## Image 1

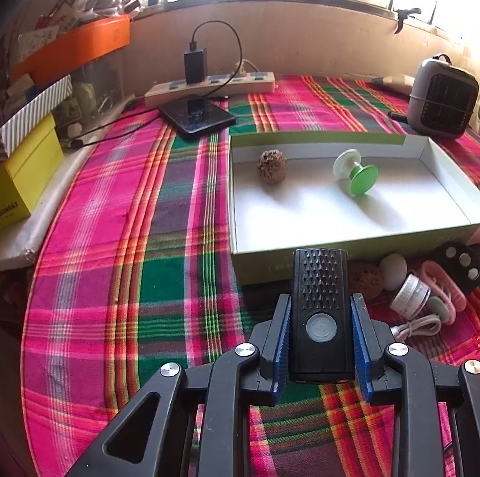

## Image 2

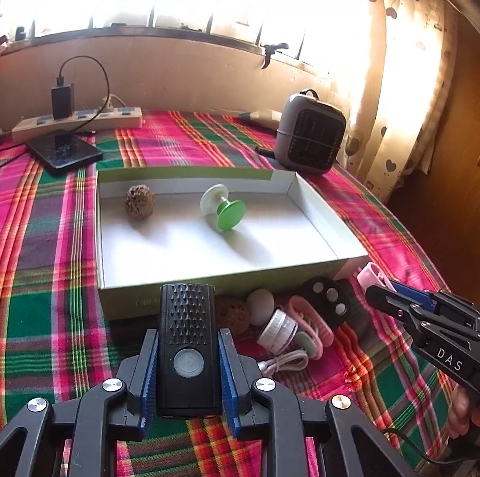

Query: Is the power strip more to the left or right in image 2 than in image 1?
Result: left
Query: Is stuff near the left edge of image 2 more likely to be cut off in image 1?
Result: no
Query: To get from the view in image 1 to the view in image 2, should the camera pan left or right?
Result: right
